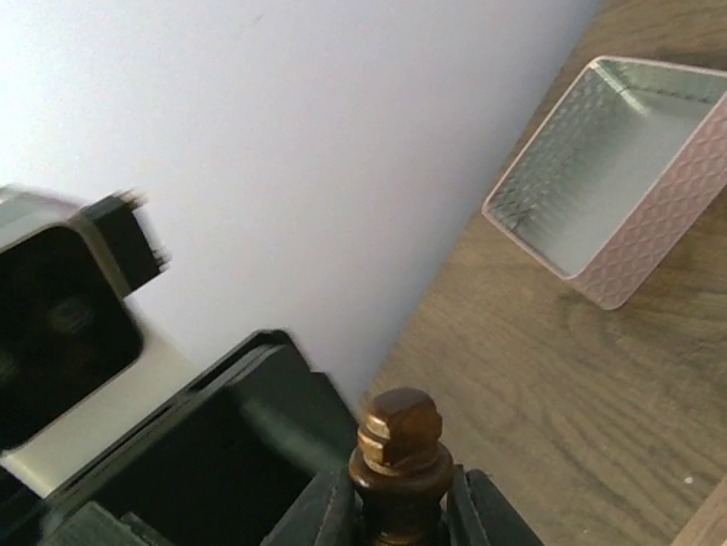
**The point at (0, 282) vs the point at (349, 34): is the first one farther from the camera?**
No.

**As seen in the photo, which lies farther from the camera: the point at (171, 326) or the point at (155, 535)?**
The point at (171, 326).

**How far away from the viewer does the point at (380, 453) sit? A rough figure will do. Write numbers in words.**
Eighty-three millimetres.

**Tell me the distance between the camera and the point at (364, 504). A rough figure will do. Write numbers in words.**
Eighty-seven millimetres.

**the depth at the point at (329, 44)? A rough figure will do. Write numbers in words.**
Six hundred thirty millimetres.

